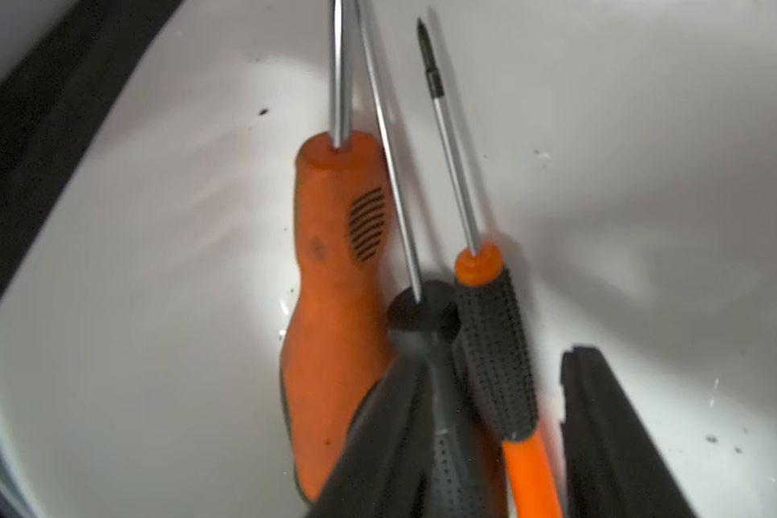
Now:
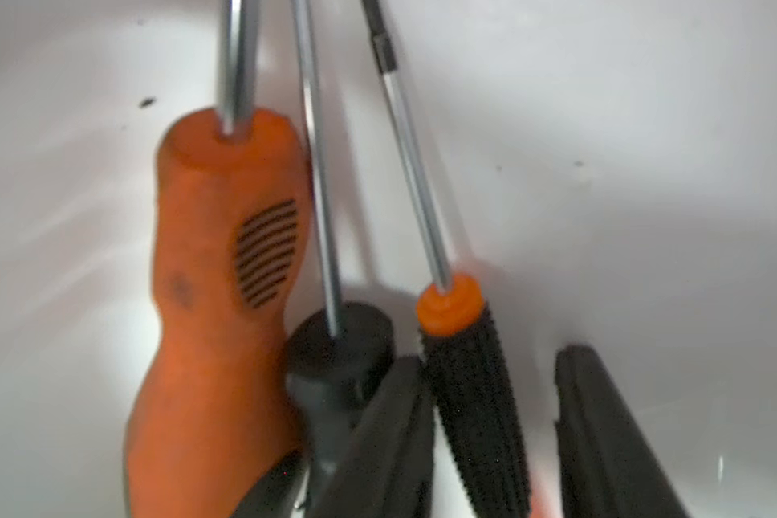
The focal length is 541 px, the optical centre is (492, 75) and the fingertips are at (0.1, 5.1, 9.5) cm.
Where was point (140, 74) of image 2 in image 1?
[258, 93]
